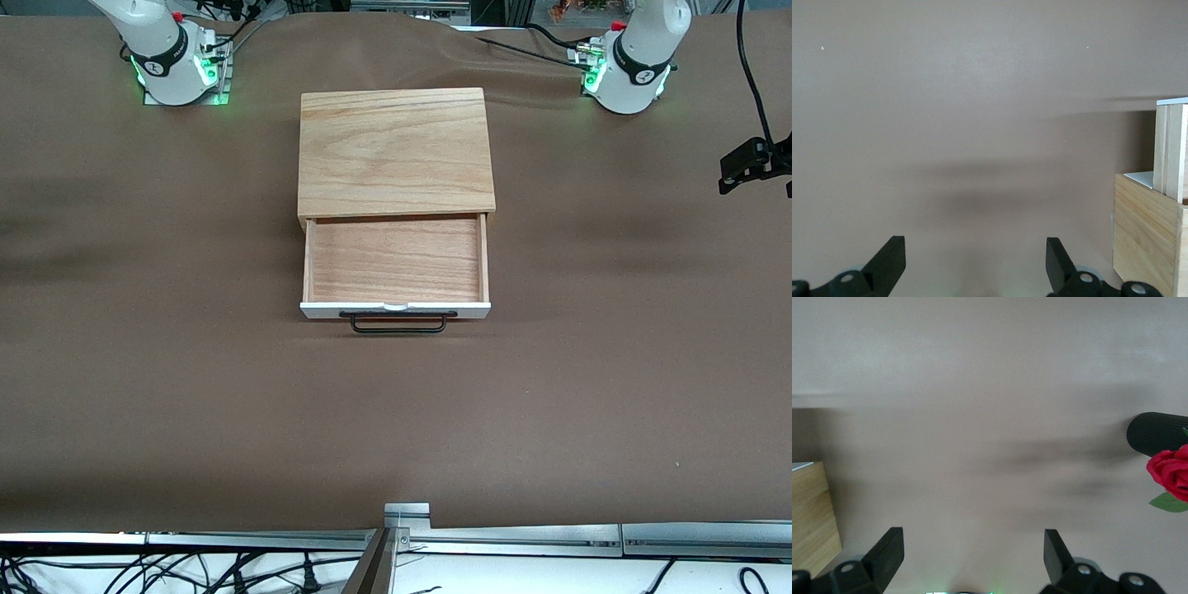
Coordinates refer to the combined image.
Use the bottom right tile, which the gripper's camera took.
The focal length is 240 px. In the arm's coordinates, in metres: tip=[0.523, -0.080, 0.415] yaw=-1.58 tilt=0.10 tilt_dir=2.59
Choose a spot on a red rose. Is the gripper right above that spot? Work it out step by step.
Red rose: at (1171, 470)
Where the gripper would land: (994, 437)
Error right in the image: about 0.180 m
Error up in the image: about 0.020 m, after correcting for the viewing angle (in raw pixels, the point is below the landing spot)
Image right, in the arm's axes = (cos(yaw), sin(yaw)) = (cos(-1.58), sin(-1.58)) = (-0.009, -1.000)
Image up, in the arm's axes = (-sin(yaw), cos(yaw)) = (1.000, -0.009)
Move = error right * image right + error up * image up = 0.180 * (-0.009, -1.000) + 0.020 * (1.000, -0.009) = (0.018, -0.180) m
Goal = tip + move = (0.523, -0.080) + (0.018, -0.180) = (0.541, -0.260) m
Distance to move = sqrt(0.018^2 + (-0.180)^2) = 0.181 m
Lined up (within 0.02 m)? 0.181 >= 0.02, so no
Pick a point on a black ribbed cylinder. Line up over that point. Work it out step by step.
Black ribbed cylinder: at (1157, 434)
Where the gripper would land: (994, 437)
Error right in the image: about 0.311 m
Error up in the image: about 0.021 m
Image right, in the arm's axes = (cos(yaw), sin(yaw)) = (cos(-1.58), sin(-1.58)) = (-0.009, -1.000)
Image up, in the arm's axes = (-sin(yaw), cos(yaw)) = (1.000, -0.009)
Move = error right * image right + error up * image up = 0.311 * (-0.009, -1.000) + 0.021 * (1.000, -0.009) = (0.018, -0.311) m
Goal = tip + move = (0.523, -0.080) + (0.018, -0.311) = (0.541, -0.391) m
Distance to move = sqrt(0.018^2 + (-0.311)^2) = 0.312 m
Lined up to begin with (within 0.02 m)? 0.312 >= 0.02, so no
